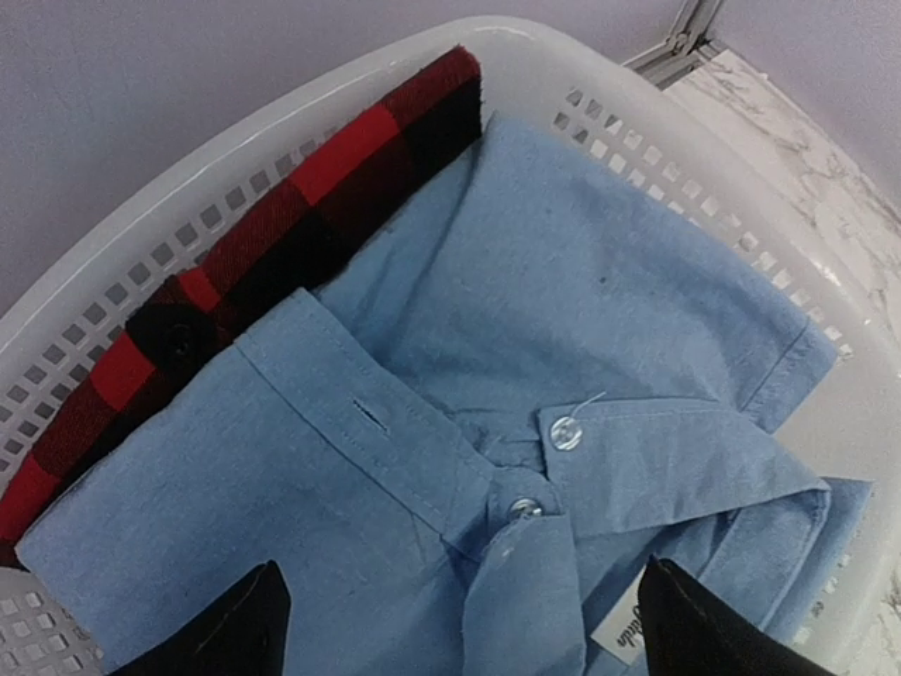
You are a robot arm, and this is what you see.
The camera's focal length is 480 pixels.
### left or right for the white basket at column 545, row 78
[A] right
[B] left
[A]

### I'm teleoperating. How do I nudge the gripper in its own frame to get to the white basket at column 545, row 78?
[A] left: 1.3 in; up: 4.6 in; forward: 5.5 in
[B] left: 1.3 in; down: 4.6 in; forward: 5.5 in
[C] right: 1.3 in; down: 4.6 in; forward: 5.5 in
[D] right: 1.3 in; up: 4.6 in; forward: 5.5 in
[D]

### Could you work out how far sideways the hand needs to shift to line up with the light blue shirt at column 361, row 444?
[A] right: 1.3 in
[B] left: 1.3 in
[B]

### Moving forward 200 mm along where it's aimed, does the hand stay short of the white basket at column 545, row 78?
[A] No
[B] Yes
[A]

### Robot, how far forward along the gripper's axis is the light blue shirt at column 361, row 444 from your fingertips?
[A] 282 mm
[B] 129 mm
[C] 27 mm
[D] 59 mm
[D]

